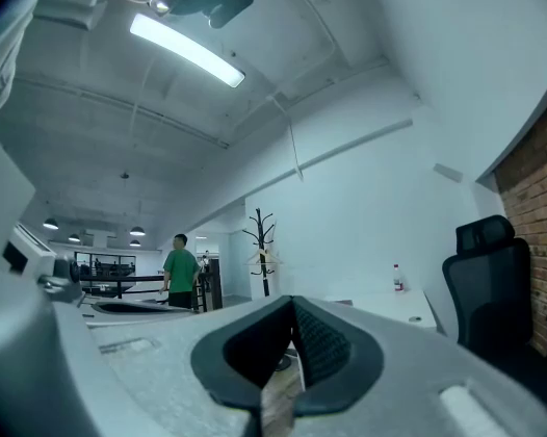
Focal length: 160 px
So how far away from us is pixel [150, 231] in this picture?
591 cm
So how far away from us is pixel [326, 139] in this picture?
155 cm
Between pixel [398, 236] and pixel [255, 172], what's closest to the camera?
Pixel [398, 236]
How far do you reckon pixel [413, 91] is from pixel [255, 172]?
223 cm
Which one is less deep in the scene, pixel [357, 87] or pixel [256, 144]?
Pixel [357, 87]
